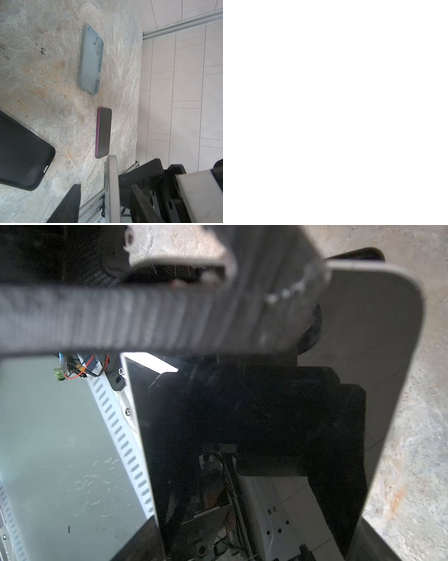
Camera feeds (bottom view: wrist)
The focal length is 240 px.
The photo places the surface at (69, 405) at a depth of 403 mm.
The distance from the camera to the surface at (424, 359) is 169 mm.
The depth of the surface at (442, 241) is 161 mm.
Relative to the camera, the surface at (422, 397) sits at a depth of 170 mm.
